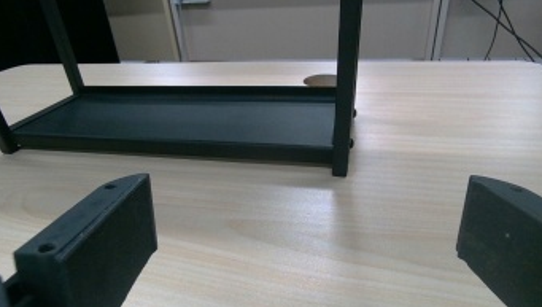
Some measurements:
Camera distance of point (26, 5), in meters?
Looking through the camera, point (26, 5) is about 1.217 meters away.
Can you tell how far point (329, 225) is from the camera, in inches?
The depth of point (329, 225) is 9.4 inches.
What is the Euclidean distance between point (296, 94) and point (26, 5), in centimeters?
The distance of point (296, 94) from point (26, 5) is about 125.4 centimeters.
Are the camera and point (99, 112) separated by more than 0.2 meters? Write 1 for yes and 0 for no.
1
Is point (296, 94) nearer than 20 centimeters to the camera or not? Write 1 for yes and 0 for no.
0
